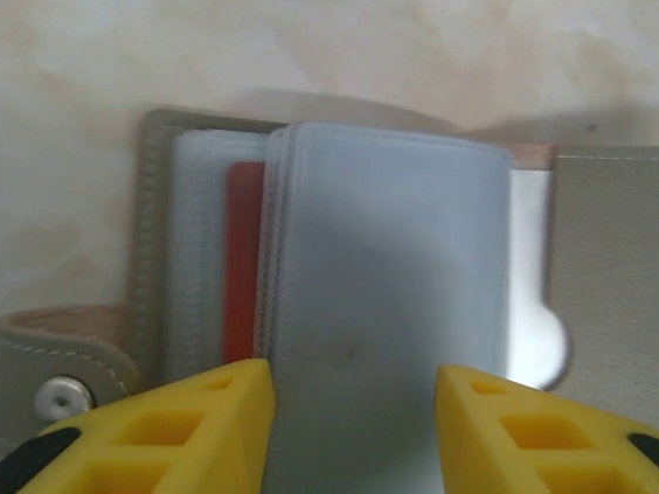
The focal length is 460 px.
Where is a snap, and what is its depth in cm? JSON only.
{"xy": [59, 397], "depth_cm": 9.2}
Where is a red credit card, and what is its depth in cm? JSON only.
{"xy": [242, 261], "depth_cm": 11.1}
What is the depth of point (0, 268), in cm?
9.2
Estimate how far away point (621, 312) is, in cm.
11.8
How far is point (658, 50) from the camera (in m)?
0.148
